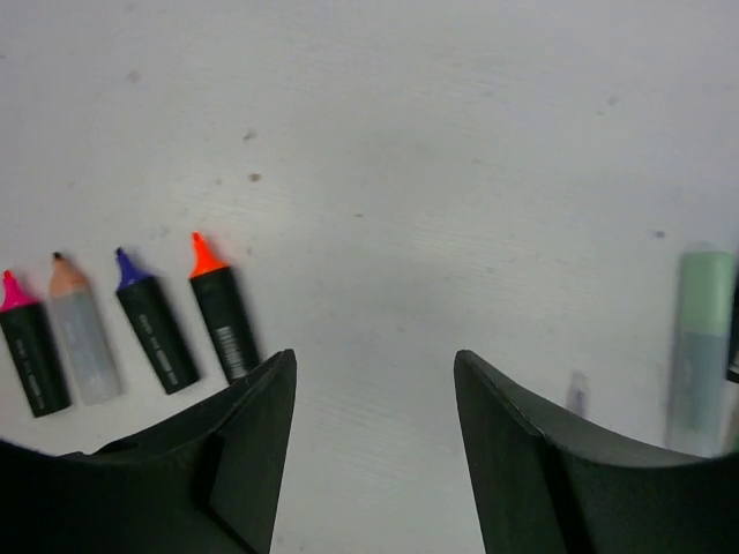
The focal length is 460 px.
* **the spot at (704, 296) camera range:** 24.6 centimeters
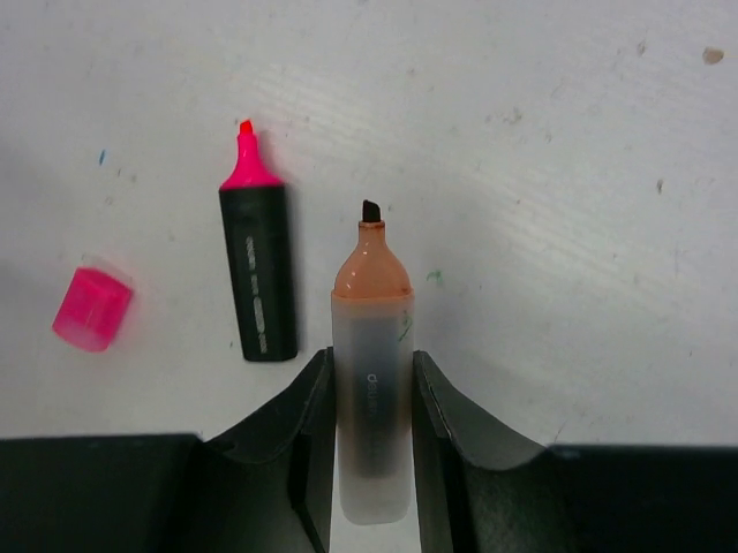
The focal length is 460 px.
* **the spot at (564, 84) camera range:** 16.7 centimeters
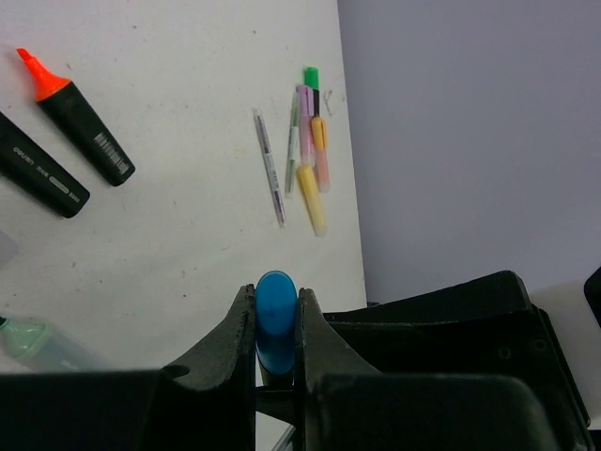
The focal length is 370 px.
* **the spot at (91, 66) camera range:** 26.4 centimeters
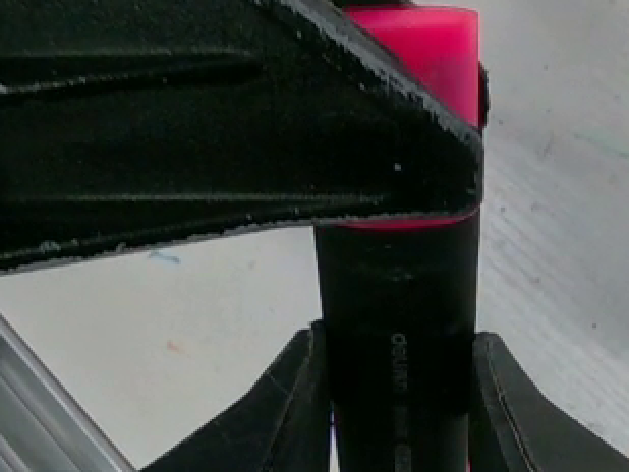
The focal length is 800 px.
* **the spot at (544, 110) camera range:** 25.1 centimeters
